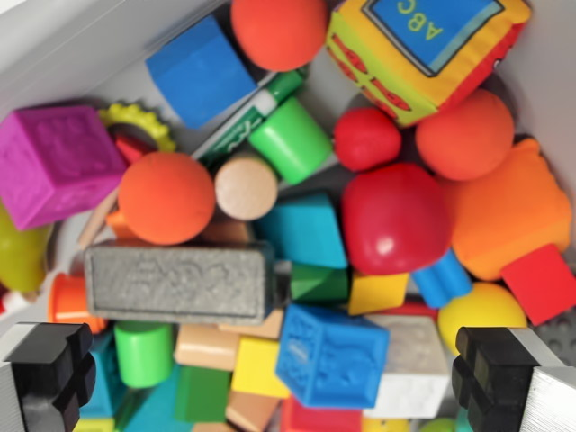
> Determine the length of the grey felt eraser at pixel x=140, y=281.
Best guess, 13.0 centimeters.
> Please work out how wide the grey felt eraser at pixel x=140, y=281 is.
I'd put it at 5.2 centimeters.
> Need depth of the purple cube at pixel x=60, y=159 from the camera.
27.2 centimeters from the camera.
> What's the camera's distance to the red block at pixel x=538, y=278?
Depth: 33.1 centimeters.
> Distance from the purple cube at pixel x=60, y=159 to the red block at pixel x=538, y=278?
33.0 centimeters or so.
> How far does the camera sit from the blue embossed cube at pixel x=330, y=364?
The depth is 29.7 centimeters.
